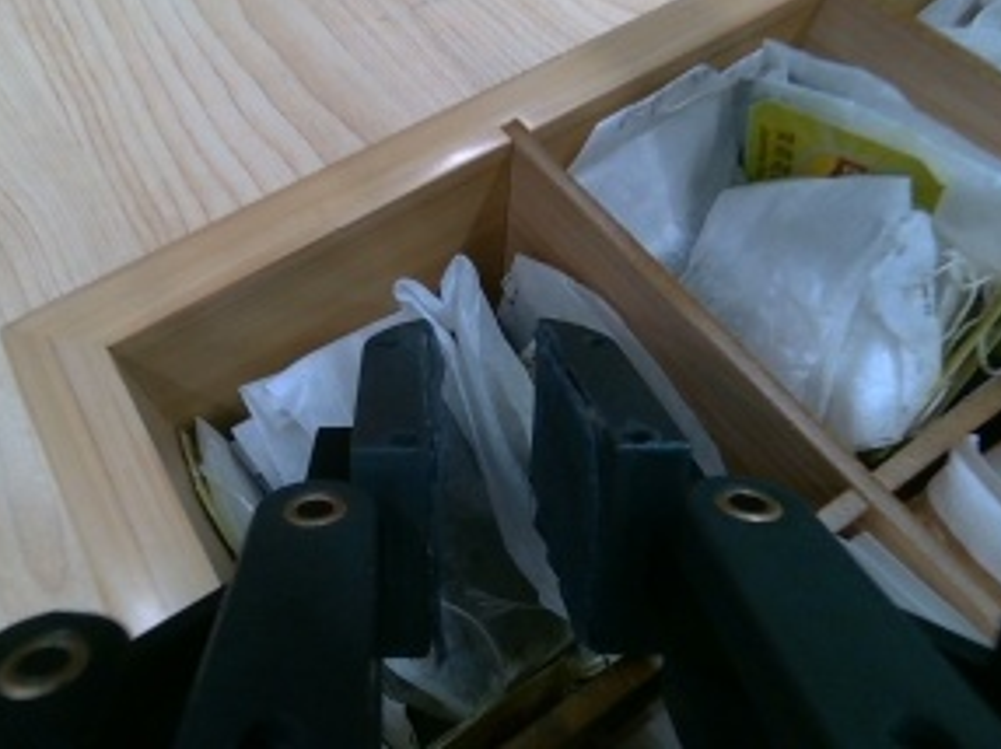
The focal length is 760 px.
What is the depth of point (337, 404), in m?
0.11
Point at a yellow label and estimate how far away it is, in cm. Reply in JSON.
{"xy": [799, 145], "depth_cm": 12.8}
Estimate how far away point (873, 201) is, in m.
0.11
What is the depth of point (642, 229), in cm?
14.1
